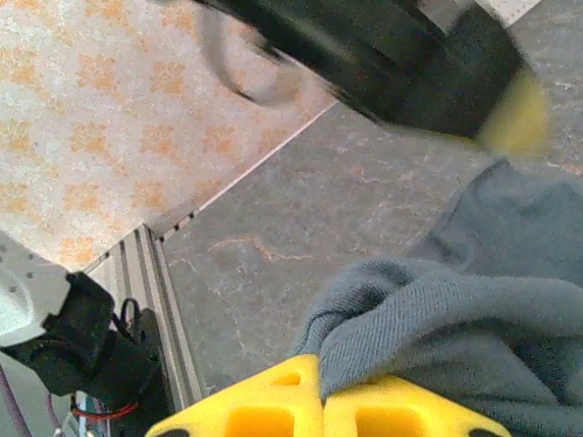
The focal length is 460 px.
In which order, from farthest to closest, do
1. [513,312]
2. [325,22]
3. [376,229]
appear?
[376,229] → [325,22] → [513,312]

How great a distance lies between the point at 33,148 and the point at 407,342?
70.4cm

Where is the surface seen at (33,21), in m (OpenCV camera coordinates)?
(-0.323, -0.248, 0.589)

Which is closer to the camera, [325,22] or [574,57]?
[325,22]

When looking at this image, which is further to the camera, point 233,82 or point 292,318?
point 233,82

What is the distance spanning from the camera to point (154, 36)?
64.5 cm

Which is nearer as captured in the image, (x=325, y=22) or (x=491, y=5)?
(x=325, y=22)

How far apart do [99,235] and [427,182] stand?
53.2 cm

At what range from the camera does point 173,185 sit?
0.759 meters

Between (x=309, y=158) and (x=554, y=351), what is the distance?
0.550 meters

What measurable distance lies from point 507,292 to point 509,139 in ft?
0.433

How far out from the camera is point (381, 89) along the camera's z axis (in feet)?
0.621

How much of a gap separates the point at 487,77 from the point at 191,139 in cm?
60.6

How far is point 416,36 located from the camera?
17.9 cm

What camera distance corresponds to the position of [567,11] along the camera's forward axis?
0.539 meters

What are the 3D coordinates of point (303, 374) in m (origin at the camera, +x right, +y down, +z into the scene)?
(0.002, 0.028, 0.083)

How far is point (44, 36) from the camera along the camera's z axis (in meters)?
0.601

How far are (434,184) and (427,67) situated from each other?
0.992 ft

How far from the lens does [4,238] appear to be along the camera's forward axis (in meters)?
0.394

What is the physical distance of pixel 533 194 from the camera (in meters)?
0.362

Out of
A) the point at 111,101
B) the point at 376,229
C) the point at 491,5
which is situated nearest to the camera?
the point at 376,229

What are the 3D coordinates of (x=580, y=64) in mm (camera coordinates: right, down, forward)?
(313, -167, 465)

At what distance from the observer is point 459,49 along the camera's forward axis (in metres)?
0.179
